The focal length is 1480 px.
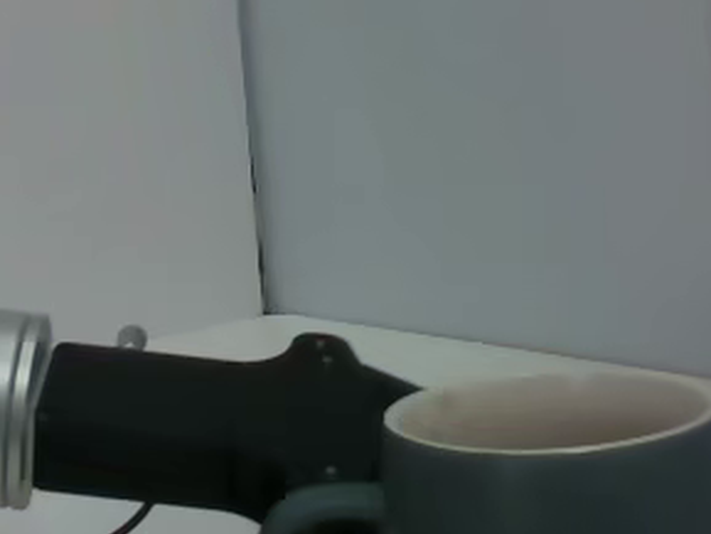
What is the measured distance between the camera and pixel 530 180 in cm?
78.4

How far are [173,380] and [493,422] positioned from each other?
9.0 centimetres

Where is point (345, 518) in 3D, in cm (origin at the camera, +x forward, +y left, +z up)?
(38.8, 0.3, -6.6)

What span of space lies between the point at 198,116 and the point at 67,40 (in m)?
0.103

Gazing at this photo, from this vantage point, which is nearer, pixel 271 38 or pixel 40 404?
pixel 40 404

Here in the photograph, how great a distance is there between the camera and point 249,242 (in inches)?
38.13

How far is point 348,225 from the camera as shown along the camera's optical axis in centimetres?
90.6

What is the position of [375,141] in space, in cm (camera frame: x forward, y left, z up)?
(87.4, -1.1, 7.3)

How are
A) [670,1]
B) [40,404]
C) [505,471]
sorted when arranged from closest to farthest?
[505,471], [40,404], [670,1]

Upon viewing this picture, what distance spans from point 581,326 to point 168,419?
0.399m

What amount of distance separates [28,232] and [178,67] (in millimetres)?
143

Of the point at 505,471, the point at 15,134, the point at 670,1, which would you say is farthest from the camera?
the point at 15,134

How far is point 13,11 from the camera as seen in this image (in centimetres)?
84.7

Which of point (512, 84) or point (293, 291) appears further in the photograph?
point (293, 291)

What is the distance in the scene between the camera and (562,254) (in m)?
0.776

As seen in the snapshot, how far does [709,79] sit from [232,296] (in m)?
0.377

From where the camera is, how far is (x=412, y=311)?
87.6 centimetres

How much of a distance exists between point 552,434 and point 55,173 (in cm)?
52.8

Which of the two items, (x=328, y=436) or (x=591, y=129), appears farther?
(x=591, y=129)

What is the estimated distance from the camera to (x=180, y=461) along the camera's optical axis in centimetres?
41.1

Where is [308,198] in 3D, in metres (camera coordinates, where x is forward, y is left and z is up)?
(0.931, 0.029, 0.043)

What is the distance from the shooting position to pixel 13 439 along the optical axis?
404mm

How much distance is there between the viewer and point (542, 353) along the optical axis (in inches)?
31.52
